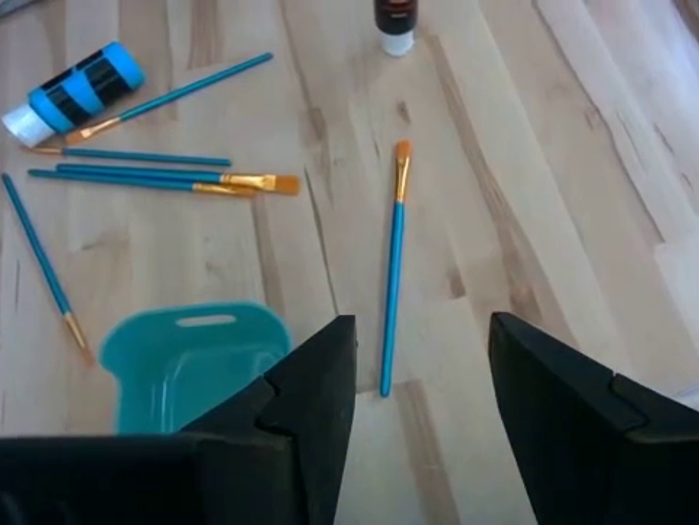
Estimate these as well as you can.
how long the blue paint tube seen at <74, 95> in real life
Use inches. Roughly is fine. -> Around 4 in.
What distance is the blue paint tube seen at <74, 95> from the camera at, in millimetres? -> Around 345 mm.
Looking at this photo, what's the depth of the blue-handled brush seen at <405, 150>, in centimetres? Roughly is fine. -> Around 36 cm.
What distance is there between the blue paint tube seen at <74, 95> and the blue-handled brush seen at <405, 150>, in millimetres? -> Around 246 mm.
